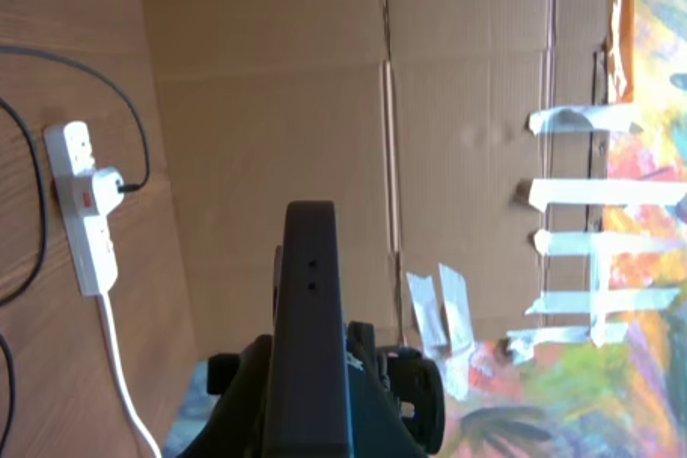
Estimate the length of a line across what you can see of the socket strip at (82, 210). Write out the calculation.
Actual size ≈ 20.4 cm
Edge pixels: (64, 125), (100, 294)
Size in pixels = √((100 − 64)² + (294 − 125)²) = 173 px
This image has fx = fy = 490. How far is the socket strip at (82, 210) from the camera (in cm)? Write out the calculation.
Depth = focal length × actual size / size in pixels = 490 × 20.4 / 173 = 57.8 cm
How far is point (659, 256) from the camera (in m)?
1.000
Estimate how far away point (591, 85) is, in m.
0.911
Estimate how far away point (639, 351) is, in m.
1.056
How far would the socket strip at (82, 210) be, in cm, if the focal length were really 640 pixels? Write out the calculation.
Depth = focal length × actual size / size in pixels = 640 × 20.4 / 173 = 75.5 cm
